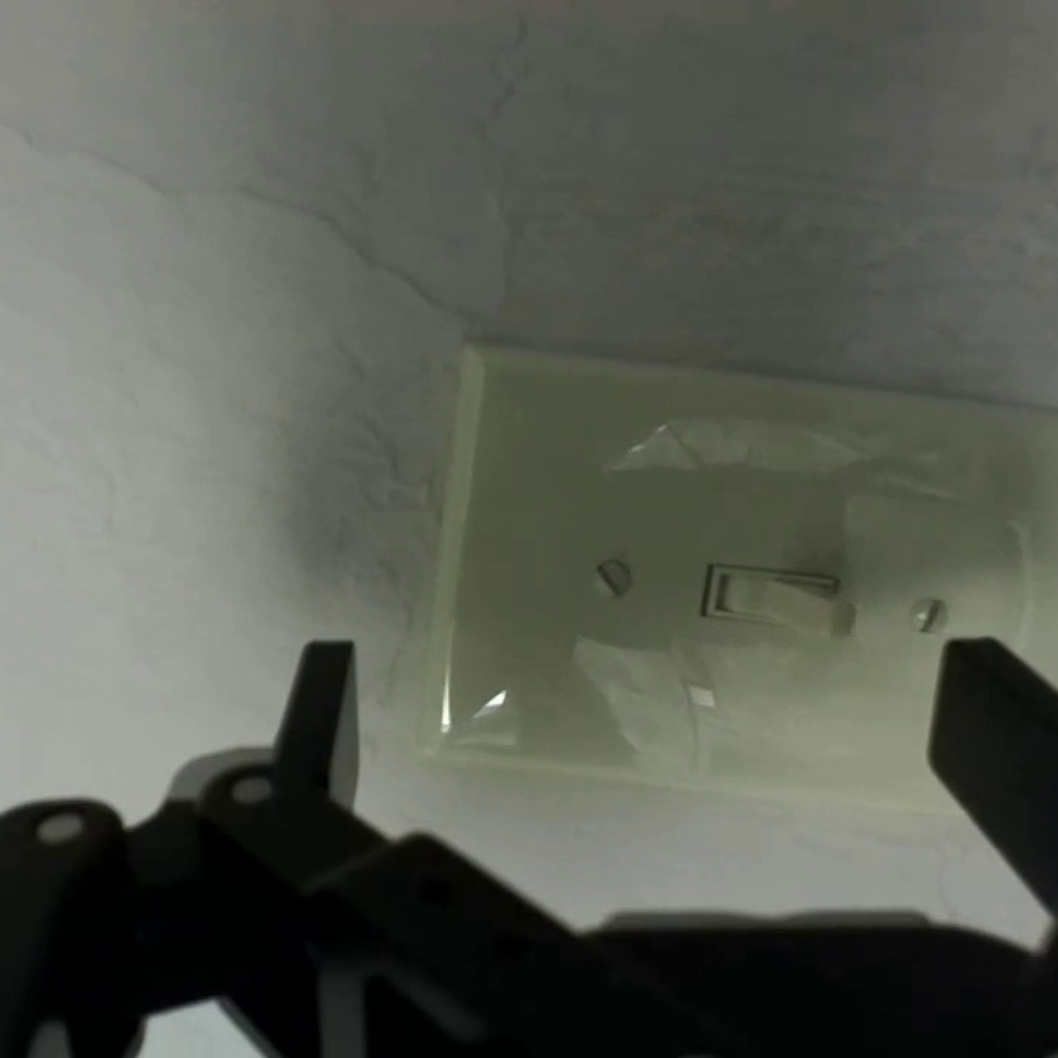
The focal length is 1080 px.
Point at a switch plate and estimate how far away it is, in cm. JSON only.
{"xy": [648, 479], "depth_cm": 19.8}
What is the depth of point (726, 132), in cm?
18.8
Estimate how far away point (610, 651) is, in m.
0.20
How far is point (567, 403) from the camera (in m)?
0.20
